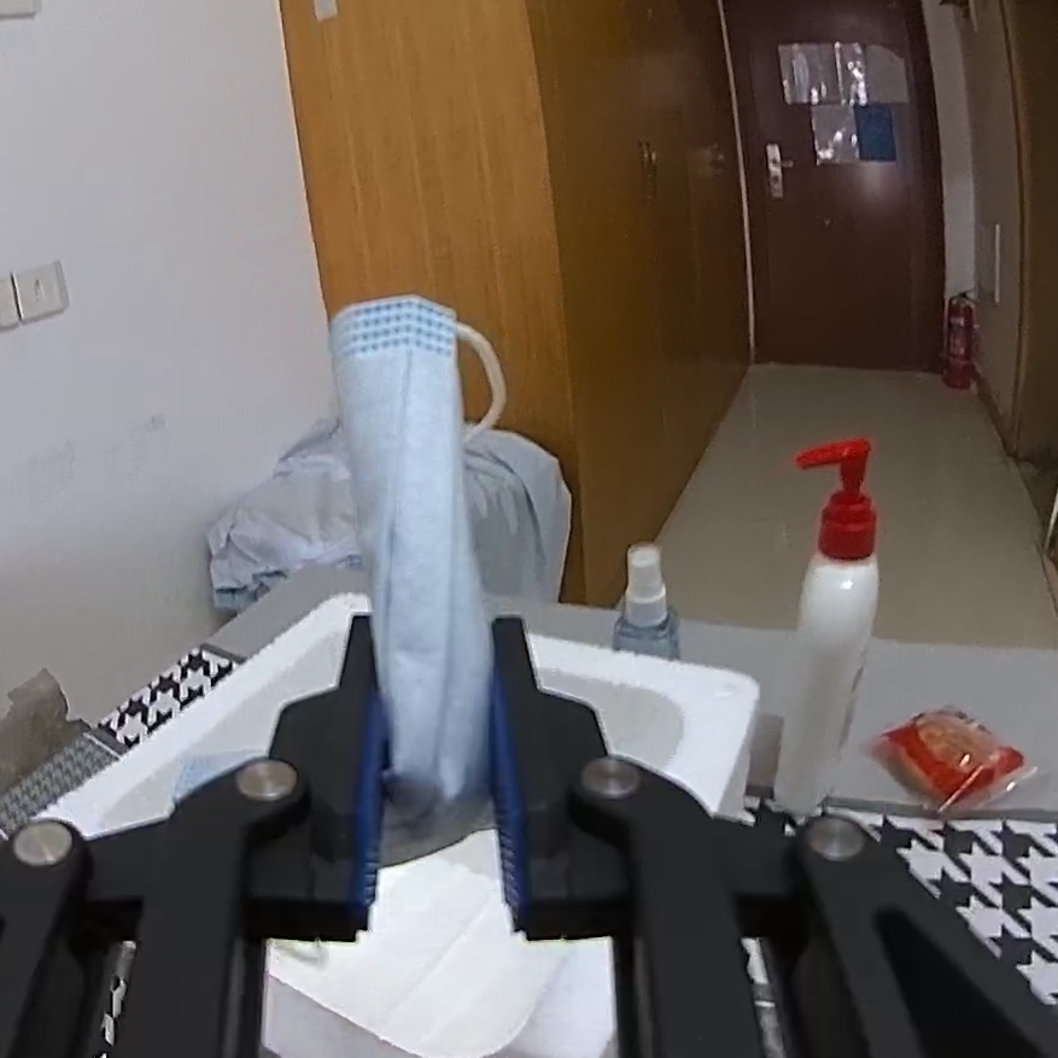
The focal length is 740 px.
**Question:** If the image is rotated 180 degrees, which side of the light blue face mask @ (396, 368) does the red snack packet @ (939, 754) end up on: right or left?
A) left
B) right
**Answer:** A)

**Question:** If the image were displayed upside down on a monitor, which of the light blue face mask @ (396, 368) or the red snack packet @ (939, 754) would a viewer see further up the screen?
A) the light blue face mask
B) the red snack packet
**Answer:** B)

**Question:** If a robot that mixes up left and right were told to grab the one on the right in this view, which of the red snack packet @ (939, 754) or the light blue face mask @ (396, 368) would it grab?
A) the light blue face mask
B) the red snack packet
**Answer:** A)

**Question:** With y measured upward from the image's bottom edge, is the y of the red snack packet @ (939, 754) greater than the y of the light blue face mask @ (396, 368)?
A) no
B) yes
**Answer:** A)

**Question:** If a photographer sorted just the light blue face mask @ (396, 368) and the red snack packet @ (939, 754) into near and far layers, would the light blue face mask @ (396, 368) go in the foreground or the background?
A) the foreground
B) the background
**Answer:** A)

